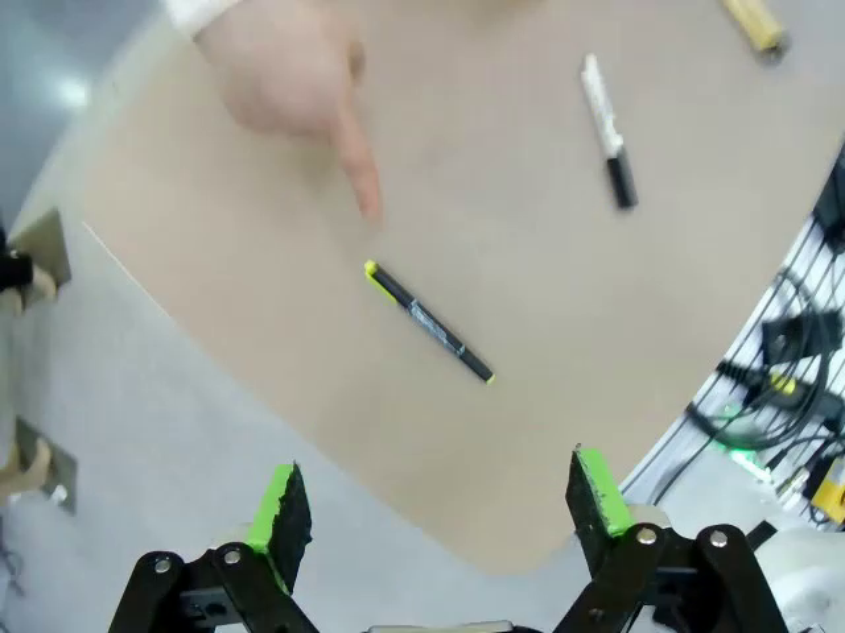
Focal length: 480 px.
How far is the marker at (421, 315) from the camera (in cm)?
37.3
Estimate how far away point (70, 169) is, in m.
1.292
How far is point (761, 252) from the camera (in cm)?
35.2
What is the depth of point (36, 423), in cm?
137.3
